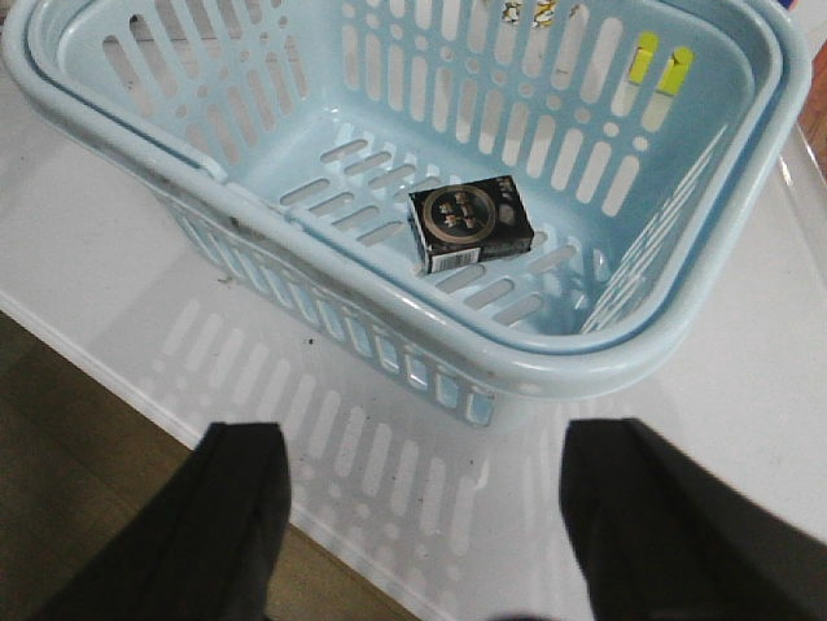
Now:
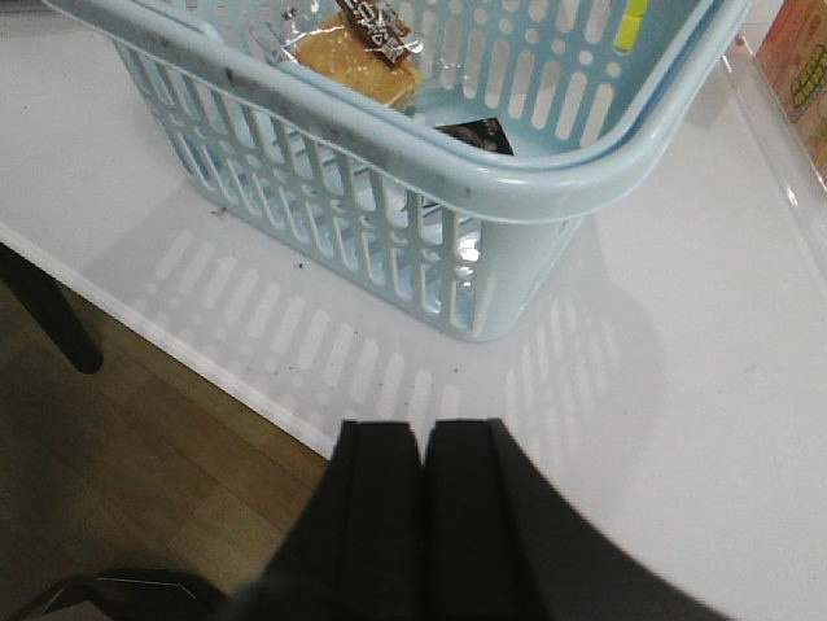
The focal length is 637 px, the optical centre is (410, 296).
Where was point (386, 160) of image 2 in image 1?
[405, 329]
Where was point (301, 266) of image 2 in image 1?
[311, 341]
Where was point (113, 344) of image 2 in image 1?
hidden
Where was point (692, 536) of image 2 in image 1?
out of view
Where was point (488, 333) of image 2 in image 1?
[504, 426]
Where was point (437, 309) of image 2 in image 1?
[453, 405]
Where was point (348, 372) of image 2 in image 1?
[360, 462]
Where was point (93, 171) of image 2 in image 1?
[96, 232]
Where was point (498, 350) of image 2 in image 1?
[514, 437]
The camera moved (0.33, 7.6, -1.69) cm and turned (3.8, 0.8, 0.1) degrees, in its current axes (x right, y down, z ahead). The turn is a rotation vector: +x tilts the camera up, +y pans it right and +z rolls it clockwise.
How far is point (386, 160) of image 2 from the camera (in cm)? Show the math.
Same point in image 1: (405, 329)
Lens distortion: small
Corrected for the turn = (405, 329) rotated by (-3.8, -0.8, -0.1) degrees = (396, 372)
Shift in y = 372 - 160 = 212 px
Pixels from centre = 372 - 296 = 76 px
Depth = (focal length * move down - pixels from centre * move ahead) / shift = (637 * 7.6 - 76 * (-1.69)) / 212 = (4841.2 - (-128.44)) / 212 = 4969.64 / 212 = 23.4 cm
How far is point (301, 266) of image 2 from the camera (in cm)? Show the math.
Same point in image 1: (311, 341)
Lens distortion: small
Corrected for the turn = (311, 341) rotated by (-3.8, -0.8, -0.1) degrees = (301, 384)
Shift in y = 384 - 266 = 118 px
Pixels from centre = 384 - 296 = 88 px
Depth = (focal length * move down - pixels from centre * move ahead) / shift = (637 * 7.6 - 88 * (-1.69)) / 118 = (4841.2 - (-148.72)) / 118 = 4989.92 / 118 = 42.3 cm
